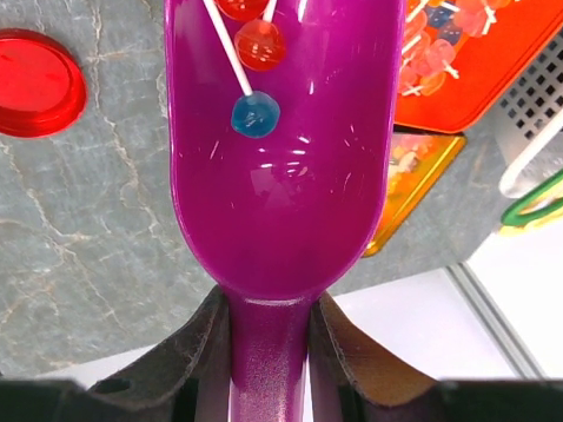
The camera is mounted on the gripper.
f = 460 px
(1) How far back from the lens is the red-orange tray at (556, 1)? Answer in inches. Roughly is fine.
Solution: 13
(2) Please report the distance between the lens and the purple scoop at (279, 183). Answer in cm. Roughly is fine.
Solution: 13
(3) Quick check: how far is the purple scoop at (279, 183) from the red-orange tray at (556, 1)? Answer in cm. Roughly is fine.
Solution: 30
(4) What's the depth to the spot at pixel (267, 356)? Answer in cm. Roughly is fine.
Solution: 13
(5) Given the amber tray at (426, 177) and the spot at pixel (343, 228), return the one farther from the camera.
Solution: amber tray at (426, 177)
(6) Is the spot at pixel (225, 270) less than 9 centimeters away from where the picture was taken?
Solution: No
